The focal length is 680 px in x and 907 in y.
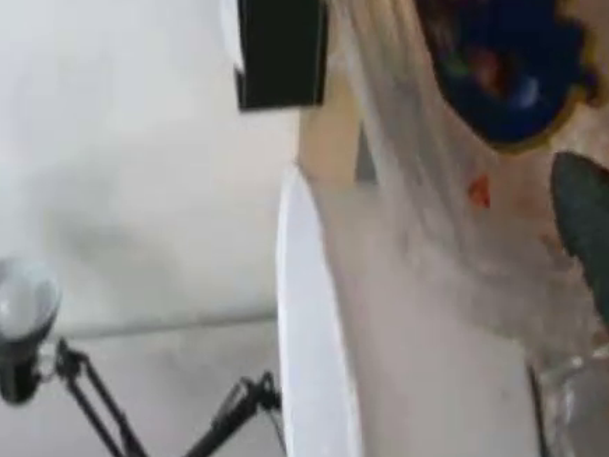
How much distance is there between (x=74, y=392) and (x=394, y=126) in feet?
2.802

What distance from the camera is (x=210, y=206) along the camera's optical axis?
100.3cm

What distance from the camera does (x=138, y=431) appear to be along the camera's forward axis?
122.6cm

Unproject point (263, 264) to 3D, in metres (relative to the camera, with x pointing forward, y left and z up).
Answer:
(1.076, 0.067, -0.041)

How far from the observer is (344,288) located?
313mm

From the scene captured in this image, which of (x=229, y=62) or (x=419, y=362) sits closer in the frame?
(x=419, y=362)

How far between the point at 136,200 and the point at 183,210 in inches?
2.79

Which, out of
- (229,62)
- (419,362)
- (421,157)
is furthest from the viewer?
(229,62)

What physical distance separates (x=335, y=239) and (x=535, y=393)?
0.337ft

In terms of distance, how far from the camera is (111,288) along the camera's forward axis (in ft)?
3.519

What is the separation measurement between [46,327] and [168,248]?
23.8 cm

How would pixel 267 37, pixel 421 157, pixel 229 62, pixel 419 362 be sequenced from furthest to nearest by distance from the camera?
pixel 229 62
pixel 267 37
pixel 419 362
pixel 421 157

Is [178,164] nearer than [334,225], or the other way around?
[334,225]

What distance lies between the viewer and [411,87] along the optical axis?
0.183 meters

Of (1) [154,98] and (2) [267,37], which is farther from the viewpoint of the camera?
(1) [154,98]

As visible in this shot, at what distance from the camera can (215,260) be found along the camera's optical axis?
1.068 m

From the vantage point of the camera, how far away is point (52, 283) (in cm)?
88.4

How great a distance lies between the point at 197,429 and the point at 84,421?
0.204 m

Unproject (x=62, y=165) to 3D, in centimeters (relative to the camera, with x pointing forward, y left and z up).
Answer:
(91.9, 33.8, 6.6)

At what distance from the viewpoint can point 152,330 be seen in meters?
1.137

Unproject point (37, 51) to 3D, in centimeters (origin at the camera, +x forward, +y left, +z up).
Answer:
(81.5, 33.5, 16.7)

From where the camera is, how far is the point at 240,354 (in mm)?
1177

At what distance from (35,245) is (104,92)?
0.808ft
